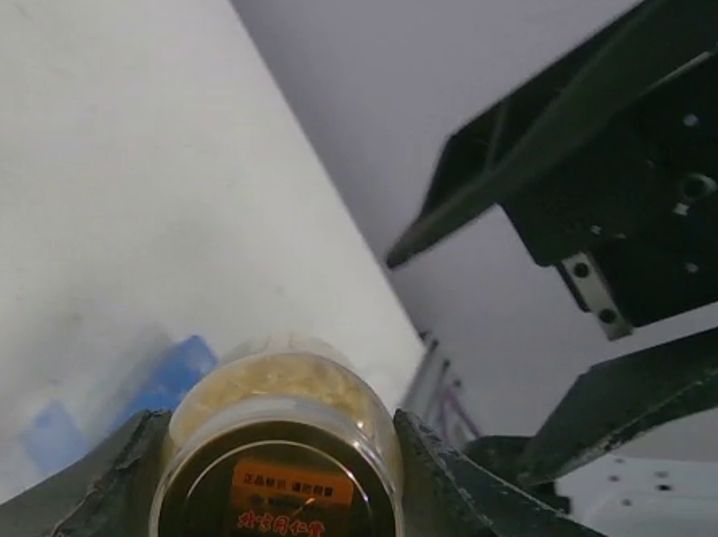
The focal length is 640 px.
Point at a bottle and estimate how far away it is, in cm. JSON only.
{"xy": [275, 534], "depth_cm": 9.8}
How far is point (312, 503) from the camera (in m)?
0.098
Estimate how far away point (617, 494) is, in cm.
40.9
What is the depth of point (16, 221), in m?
0.337
